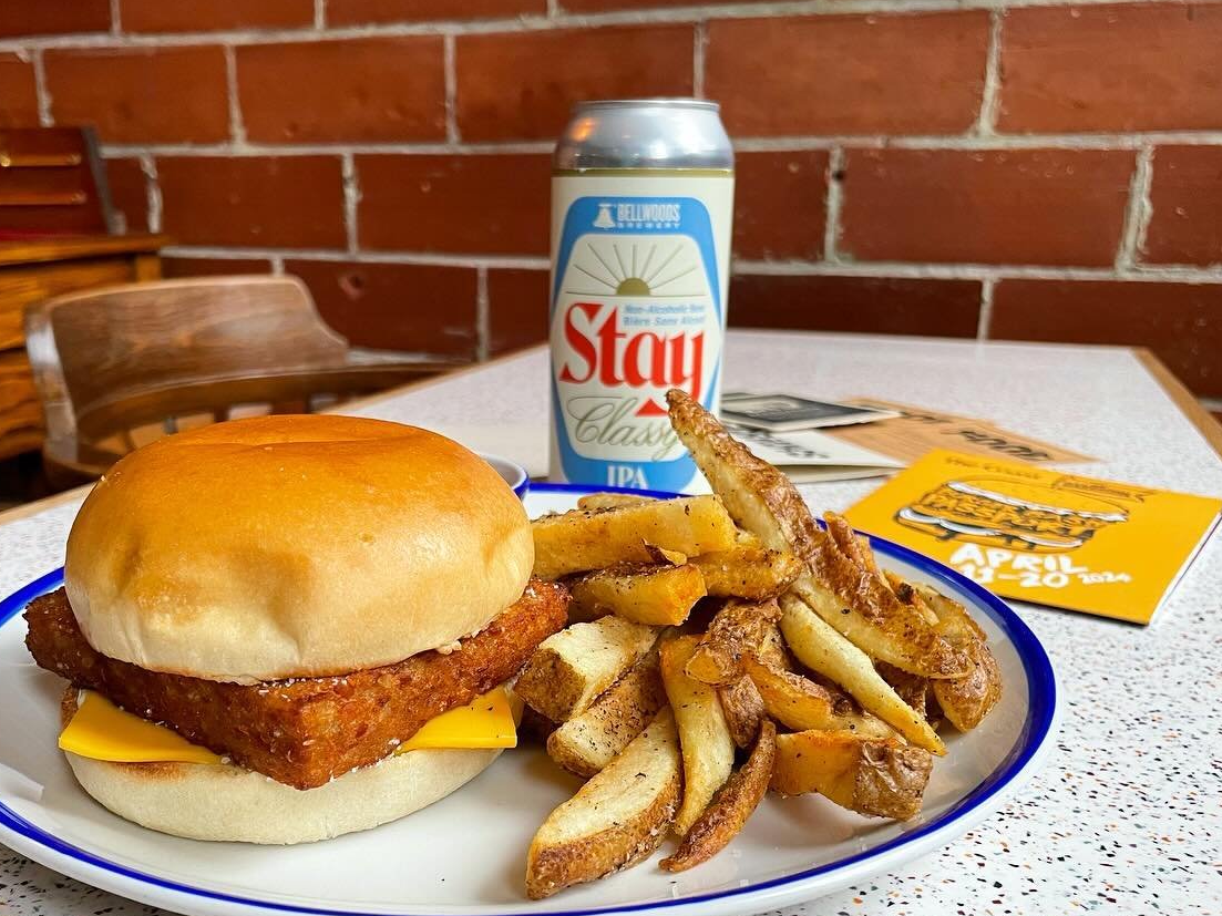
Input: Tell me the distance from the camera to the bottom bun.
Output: Depth: 33.8 centimeters.
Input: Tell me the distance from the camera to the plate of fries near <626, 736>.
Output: Depth: 36.3 centimeters.
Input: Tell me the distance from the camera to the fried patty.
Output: Depth: 33.2 centimeters.
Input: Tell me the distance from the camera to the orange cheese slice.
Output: Depth: 34.9 centimeters.
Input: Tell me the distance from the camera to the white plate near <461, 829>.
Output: Depth: 35.0 centimeters.
